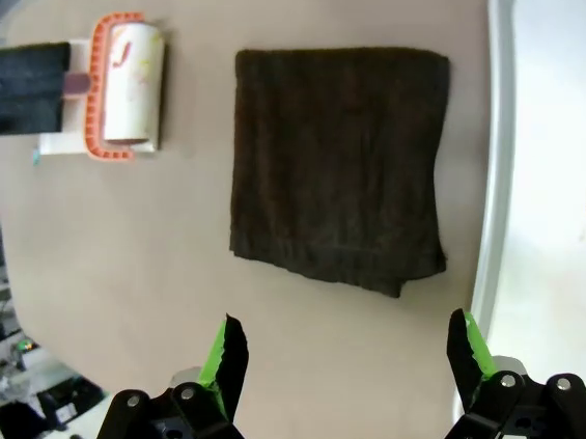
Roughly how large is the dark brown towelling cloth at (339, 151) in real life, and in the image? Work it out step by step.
Physical size ≈ 16.9 cm
Opposite edges: (337, 281), (341, 49)
Size in pixels = √((341 - 337)² + (281 - 49)²) = 232 px
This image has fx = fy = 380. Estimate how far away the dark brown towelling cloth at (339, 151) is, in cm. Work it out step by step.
Depth = focal length · physical size / size in pixels = 380 · 16.9 / 232 = 27.7 cm
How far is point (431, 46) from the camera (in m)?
0.234
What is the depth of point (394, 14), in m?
0.240
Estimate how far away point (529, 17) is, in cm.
20.5
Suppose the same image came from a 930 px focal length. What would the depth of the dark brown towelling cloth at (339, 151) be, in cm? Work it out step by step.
Depth = focal length · physical size / size in pixels = 930 · 16.9 / 232 = 67.7 cm
